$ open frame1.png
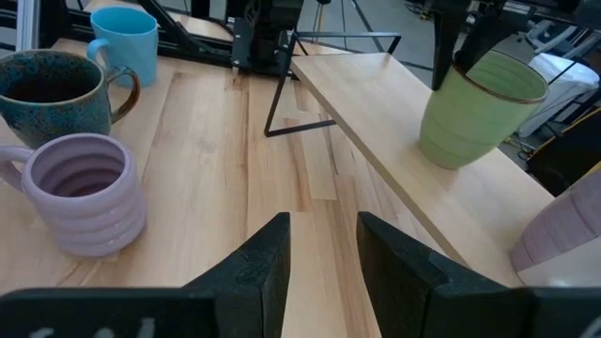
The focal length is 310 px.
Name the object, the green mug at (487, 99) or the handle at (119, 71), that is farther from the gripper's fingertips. The handle
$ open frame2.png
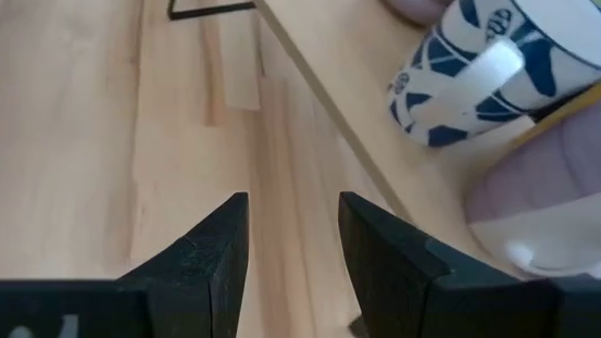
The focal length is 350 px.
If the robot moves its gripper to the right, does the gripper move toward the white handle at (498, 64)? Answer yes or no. Yes
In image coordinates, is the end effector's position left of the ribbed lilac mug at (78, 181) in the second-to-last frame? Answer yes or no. No
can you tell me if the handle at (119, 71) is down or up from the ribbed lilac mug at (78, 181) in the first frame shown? Up
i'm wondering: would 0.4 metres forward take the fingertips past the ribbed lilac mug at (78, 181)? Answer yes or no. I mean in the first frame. Yes
